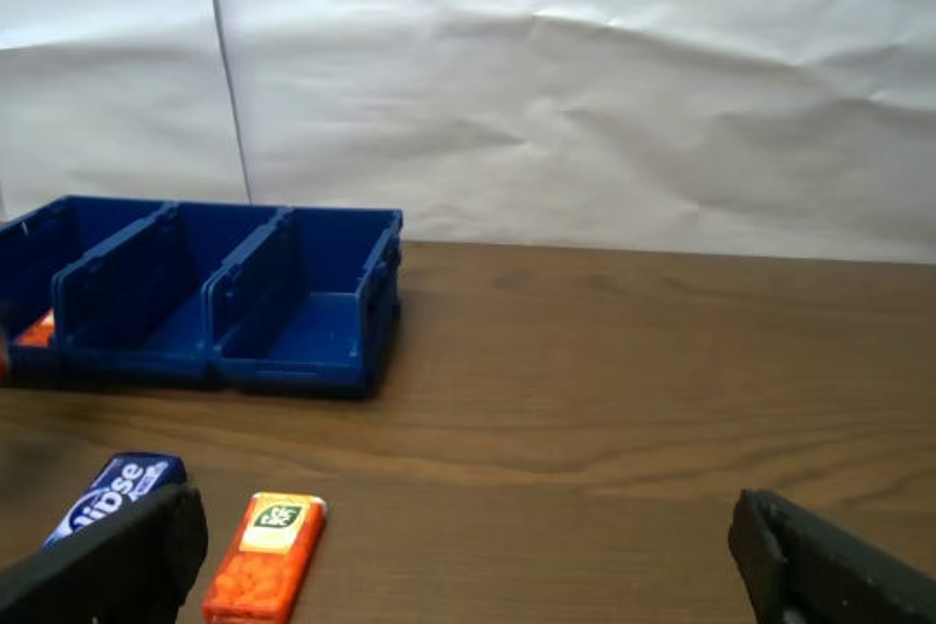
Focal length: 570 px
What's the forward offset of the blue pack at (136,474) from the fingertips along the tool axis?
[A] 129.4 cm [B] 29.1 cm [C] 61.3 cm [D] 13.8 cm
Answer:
[D]
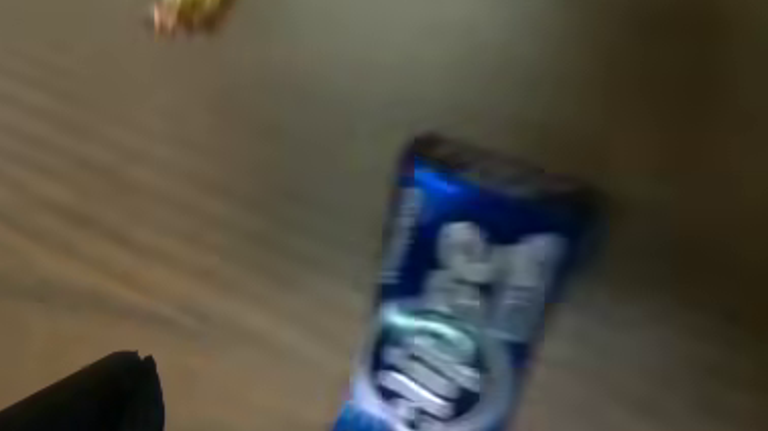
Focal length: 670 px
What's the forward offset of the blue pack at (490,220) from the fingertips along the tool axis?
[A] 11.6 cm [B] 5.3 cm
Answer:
[B]
